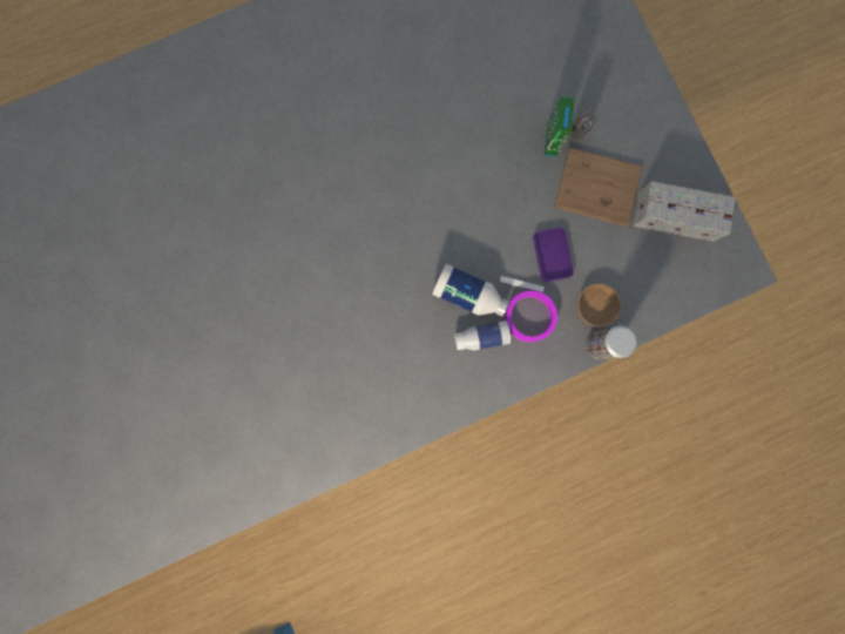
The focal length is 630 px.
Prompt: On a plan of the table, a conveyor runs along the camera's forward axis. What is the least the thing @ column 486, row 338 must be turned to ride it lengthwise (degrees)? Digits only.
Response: 76

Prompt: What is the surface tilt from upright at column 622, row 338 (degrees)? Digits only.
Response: 90

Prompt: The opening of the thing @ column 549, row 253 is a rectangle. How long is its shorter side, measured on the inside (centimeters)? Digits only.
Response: 6

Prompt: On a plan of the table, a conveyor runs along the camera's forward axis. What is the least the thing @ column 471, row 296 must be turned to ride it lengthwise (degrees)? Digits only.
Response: 69

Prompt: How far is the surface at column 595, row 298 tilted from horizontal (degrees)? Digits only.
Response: 0

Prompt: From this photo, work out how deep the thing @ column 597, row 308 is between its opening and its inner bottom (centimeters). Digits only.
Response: 2

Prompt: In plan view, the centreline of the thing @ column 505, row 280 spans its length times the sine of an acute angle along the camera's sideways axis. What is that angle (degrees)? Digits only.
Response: 79

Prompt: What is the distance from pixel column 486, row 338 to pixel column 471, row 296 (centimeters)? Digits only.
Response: 8

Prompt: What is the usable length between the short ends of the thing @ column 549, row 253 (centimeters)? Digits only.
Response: 9

